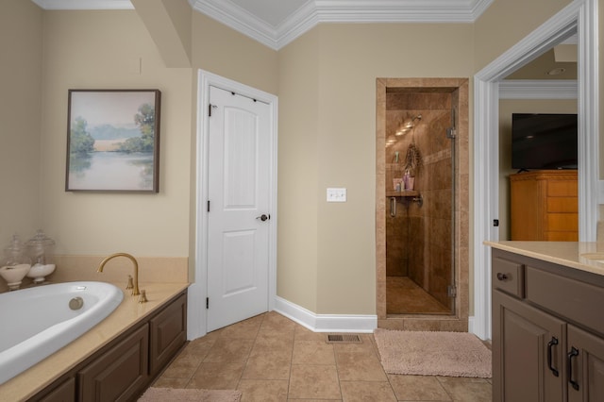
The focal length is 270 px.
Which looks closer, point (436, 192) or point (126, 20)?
point (126, 20)

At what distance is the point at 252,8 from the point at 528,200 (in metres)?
3.45

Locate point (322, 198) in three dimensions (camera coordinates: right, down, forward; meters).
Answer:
(0.18, -0.02, 2.38)

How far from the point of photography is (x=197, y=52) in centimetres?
224

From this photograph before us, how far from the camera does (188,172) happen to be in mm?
2191

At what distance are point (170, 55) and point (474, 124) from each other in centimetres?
259

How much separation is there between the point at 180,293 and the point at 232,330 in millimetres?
601

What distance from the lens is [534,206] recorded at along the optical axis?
9.33ft

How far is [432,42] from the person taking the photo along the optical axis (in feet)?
7.73

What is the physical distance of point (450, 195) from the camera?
97.9 inches

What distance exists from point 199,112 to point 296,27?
1.25 meters

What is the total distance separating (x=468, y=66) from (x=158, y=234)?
3.03 m

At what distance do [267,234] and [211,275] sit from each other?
654 mm

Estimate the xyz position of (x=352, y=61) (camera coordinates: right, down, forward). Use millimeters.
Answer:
(451, -1244, 2379)

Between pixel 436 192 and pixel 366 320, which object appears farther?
pixel 436 192

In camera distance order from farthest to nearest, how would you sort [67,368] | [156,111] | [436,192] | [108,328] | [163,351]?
[436,192] > [156,111] > [163,351] > [108,328] > [67,368]

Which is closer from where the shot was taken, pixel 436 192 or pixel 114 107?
pixel 114 107

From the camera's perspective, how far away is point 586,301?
2.69 ft

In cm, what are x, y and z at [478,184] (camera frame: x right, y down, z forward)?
(150, -14, 227)

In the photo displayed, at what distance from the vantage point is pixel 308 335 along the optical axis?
2258mm

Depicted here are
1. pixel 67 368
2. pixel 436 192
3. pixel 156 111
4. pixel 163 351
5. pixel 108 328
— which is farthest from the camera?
pixel 436 192

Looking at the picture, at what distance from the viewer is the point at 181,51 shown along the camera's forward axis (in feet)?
6.82

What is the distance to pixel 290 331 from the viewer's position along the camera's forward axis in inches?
91.0
